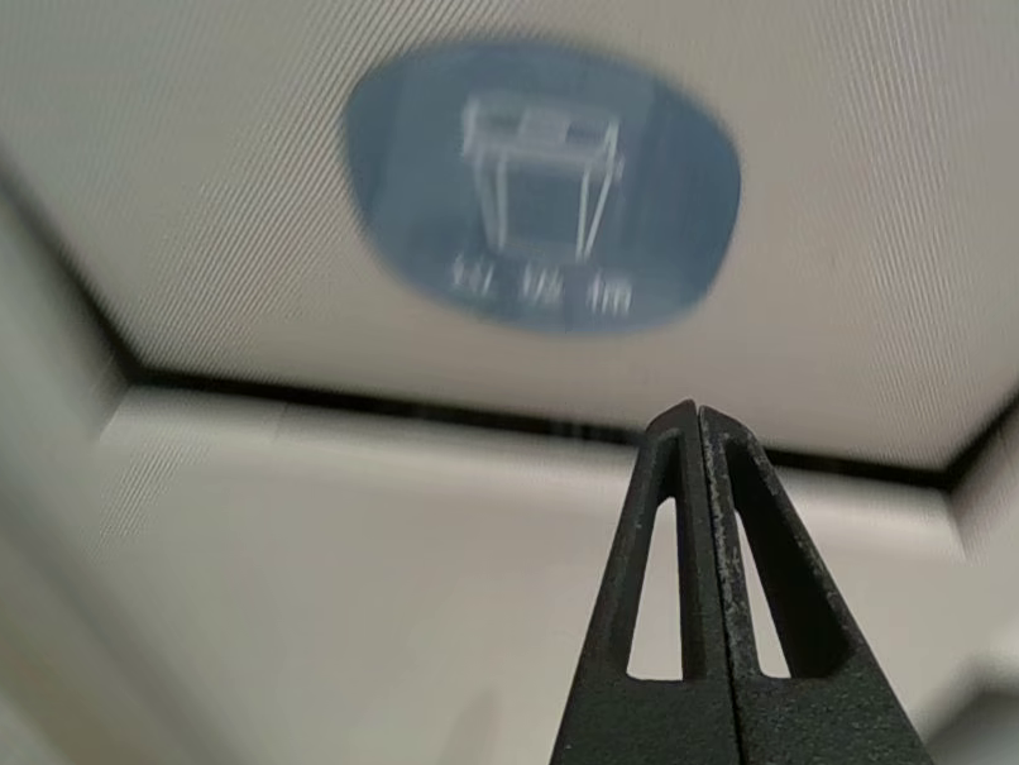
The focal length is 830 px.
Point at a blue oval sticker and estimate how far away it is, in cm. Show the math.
Position in the image: (544, 168)
Edge pixels: (345, 147), (733, 224)
Size in pixels = sqrt((733 - 345)^2 + (224 - 147)^2) = 396 px
Physical size: about 9.5 cm
Depth = focal length * physical size / size in pixels = 830 * 9.5 / 396 = 19.9 cm
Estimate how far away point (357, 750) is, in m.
0.476
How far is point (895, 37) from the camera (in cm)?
17.0
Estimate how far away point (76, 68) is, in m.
0.177
